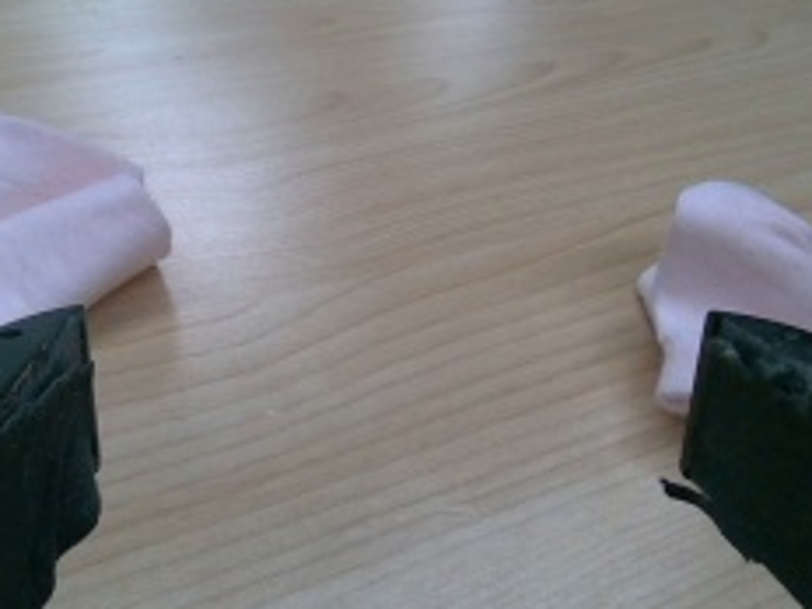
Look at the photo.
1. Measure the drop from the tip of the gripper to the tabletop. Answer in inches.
1.9in
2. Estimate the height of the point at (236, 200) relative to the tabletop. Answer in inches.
0.0in
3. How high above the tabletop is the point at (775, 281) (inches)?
1.0in
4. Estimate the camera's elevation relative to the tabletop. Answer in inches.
5.1in
